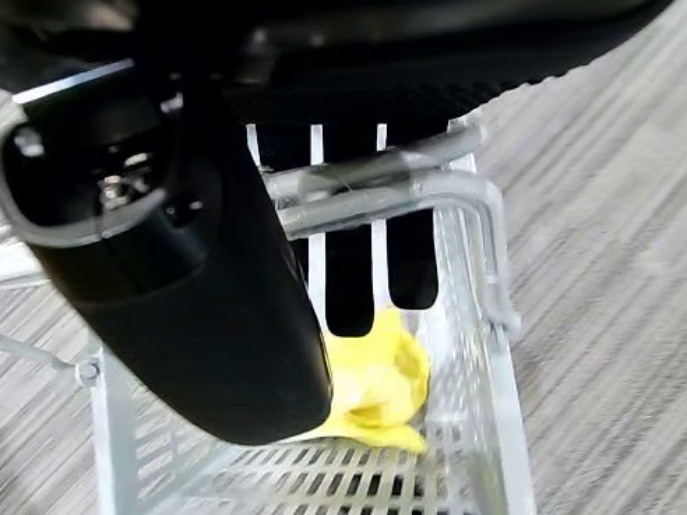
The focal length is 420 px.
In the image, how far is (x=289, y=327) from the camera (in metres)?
0.07

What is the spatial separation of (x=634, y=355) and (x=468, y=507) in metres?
0.42

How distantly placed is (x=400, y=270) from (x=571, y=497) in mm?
555

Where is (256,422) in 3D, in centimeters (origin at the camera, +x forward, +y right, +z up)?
(8.3, -1.7, -3.2)

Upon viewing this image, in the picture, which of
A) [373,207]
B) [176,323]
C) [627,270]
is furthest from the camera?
[627,270]

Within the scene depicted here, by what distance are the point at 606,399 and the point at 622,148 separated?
1.248ft

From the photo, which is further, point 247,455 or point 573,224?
point 573,224

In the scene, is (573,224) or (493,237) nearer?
(493,237)

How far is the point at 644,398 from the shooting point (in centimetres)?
55.1

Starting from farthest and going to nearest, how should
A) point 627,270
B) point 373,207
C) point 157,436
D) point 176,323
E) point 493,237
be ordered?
point 627,270 → point 157,436 → point 493,237 → point 373,207 → point 176,323

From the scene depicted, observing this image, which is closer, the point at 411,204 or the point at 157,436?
the point at 411,204

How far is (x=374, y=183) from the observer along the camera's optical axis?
0.10 metres

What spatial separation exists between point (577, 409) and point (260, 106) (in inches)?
24.50

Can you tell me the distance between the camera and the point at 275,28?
4.5cm

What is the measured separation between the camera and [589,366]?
577 millimetres

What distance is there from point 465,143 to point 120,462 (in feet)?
0.96

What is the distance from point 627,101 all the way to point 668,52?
0.12 m

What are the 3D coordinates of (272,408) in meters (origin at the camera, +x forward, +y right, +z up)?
(0.081, -0.014, -0.029)

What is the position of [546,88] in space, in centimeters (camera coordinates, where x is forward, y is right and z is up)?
(74.9, 34.8, 29.2)

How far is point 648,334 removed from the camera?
576 millimetres

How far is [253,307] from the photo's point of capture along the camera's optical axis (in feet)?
0.22

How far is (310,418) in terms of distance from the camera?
9.1 centimetres

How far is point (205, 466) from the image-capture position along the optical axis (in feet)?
1.12
